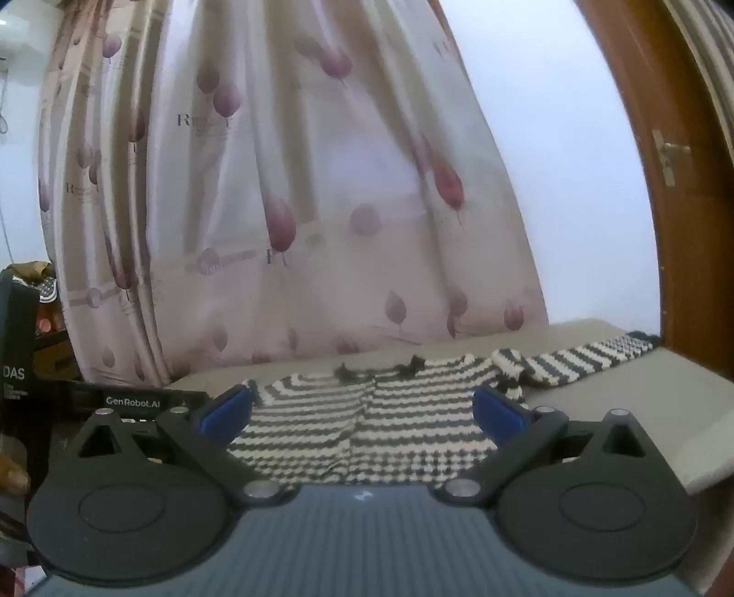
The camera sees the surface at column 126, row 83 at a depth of 80.1 cm.
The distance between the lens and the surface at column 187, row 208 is 86.2 cm.
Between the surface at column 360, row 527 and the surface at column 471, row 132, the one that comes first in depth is the surface at column 360, row 527.
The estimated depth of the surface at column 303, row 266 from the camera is 81.9 cm.
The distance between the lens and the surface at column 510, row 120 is 74.5 cm.
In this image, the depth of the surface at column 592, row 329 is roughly 66.2 cm.
